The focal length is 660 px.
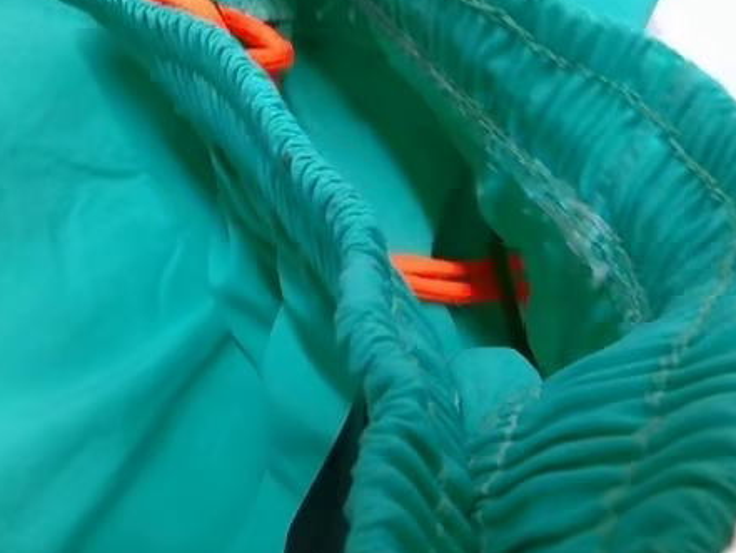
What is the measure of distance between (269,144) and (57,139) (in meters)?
0.081

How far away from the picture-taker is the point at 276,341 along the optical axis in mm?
127

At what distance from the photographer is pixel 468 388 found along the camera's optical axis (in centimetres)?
6.9

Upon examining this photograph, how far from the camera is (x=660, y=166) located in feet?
0.255

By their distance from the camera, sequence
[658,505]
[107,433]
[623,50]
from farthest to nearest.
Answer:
[107,433]
[623,50]
[658,505]

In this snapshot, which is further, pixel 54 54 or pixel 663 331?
pixel 54 54

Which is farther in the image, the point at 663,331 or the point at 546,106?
the point at 546,106

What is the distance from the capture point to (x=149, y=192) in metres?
0.150

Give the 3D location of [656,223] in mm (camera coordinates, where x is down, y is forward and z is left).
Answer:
(-6, 77, -33)

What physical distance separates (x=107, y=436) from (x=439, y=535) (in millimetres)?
92

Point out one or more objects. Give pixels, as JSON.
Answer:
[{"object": "orange drawstring", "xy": [226, 20]}]

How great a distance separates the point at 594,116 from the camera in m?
0.083

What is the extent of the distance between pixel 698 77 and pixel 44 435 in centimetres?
12.4

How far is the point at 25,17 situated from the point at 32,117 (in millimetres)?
26

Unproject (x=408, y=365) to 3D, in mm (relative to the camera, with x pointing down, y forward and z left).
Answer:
(9, 64, -4)

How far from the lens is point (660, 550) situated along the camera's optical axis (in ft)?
0.195

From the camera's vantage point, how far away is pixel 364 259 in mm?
71

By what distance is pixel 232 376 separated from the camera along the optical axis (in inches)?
5.51
